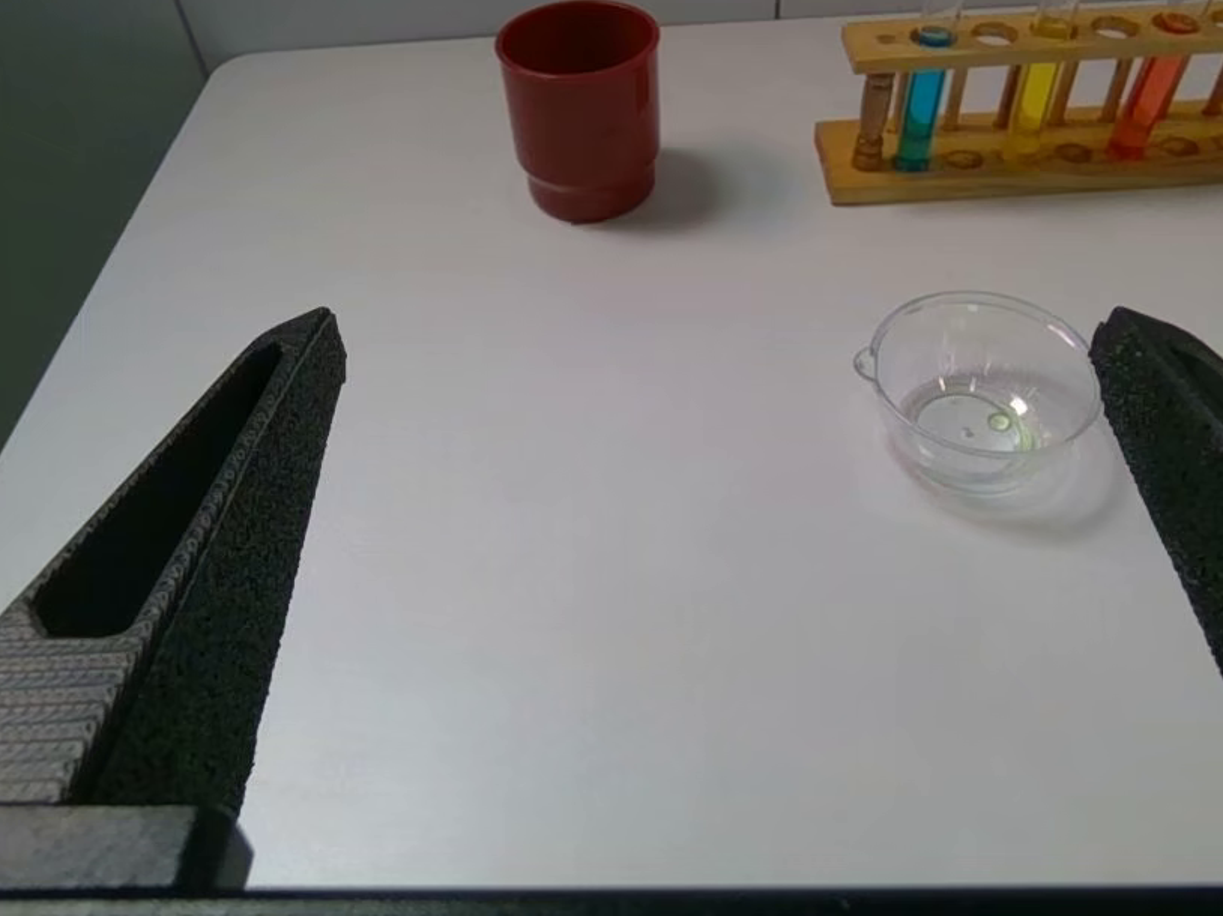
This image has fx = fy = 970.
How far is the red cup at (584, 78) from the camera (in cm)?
51.1
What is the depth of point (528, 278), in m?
0.48
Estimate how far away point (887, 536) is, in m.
0.37
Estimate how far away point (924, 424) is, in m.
0.41
